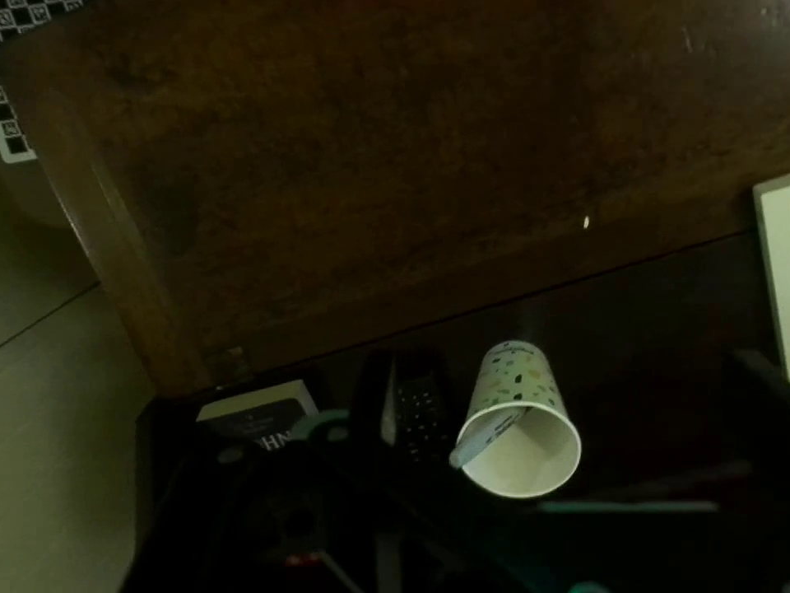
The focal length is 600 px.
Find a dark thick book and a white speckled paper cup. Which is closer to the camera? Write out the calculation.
Dark thick book: at (256, 417), depth ≈ 54.5 cm
White speckled paper cup: at (527, 464), depth ≈ 47.3 cm
Compare the depths: 47.3 < 54.5
Closer to the camera: white speckled paper cup
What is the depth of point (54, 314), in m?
1.107
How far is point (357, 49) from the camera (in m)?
0.437
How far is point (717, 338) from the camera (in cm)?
50.3
